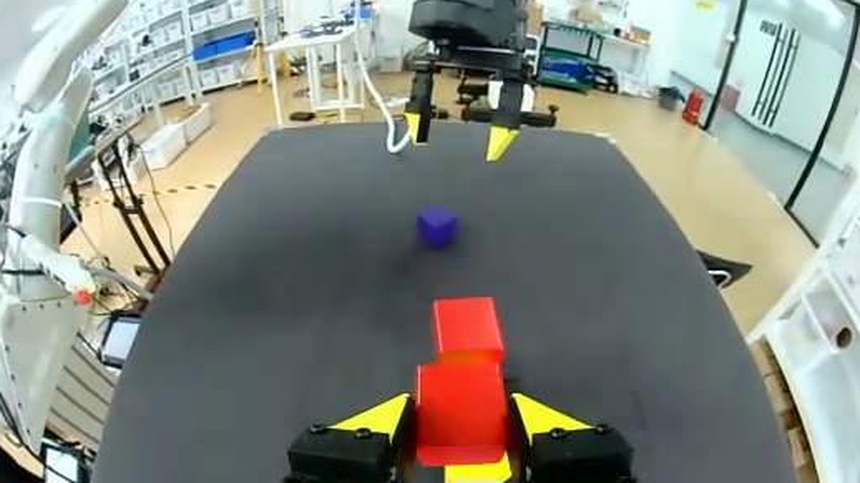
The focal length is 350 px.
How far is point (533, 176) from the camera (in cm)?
48.9
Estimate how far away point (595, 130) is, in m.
2.670
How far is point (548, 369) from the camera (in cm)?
27.8
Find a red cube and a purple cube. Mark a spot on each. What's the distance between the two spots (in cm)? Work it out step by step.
Red cube: pixel (465, 321), depth ≈ 16.1 cm
Purple cube: pixel (435, 224), depth ≈ 35.0 cm
Gap in the image plane ≈ 7.8 cm
Depth gap = 35.0 - 16.1 = 18.9 cm
Distance = √(gap in the image plane² + depth gap²) = √(7.8² + 18.9²) = 20.4 cm
